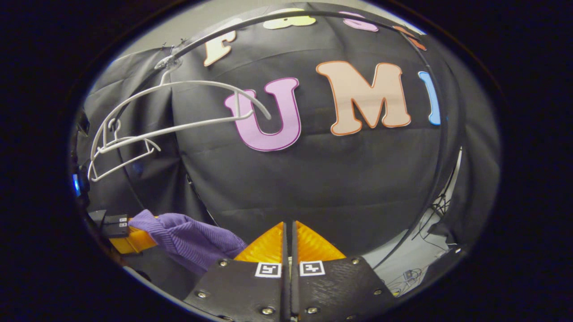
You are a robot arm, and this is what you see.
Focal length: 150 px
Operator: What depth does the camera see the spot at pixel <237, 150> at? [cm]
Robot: 55.9 cm
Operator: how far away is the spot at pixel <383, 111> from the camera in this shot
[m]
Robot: 0.393 m
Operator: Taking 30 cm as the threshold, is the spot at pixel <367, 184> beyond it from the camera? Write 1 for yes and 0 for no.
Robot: 1
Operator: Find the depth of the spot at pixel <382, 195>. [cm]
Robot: 51.5 cm
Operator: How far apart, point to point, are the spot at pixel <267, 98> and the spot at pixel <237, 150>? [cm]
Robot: 26.5 cm
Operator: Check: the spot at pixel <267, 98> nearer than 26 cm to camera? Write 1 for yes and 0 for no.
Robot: 0
